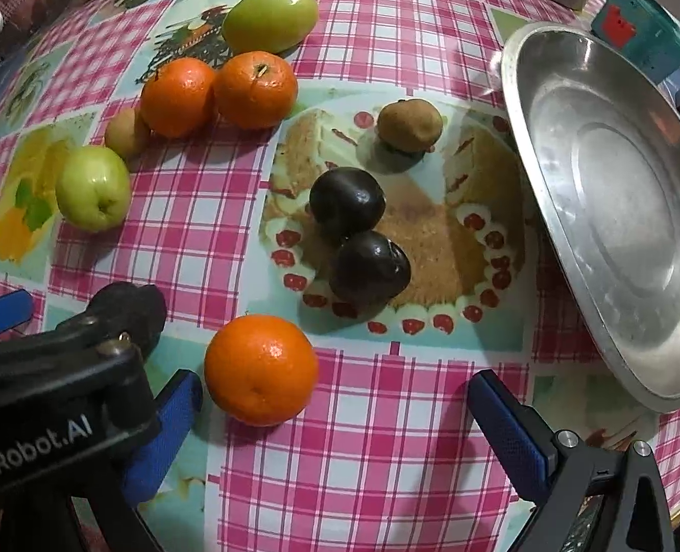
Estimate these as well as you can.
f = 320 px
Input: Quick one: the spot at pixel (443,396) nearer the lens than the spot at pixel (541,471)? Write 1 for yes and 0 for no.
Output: 0
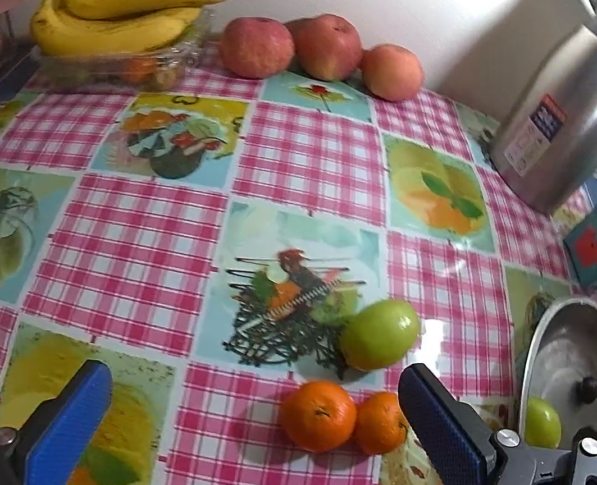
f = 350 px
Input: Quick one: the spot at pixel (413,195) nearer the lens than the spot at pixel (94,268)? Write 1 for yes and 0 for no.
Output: 0
